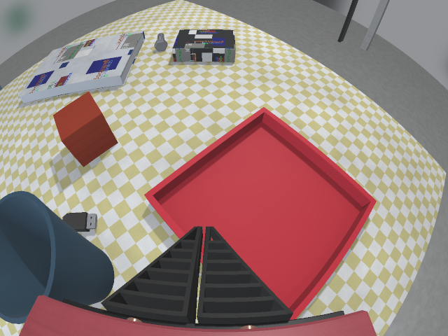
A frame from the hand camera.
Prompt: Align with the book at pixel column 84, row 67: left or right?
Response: left

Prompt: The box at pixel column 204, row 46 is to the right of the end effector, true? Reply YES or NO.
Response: NO

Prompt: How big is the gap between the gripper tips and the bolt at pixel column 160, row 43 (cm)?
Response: ~31.4 centimeters

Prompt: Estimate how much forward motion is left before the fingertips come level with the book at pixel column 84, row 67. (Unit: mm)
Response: ~229 millimeters

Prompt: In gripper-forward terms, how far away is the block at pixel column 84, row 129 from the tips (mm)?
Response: ~93 millimeters

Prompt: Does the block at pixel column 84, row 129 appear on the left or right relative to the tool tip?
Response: left

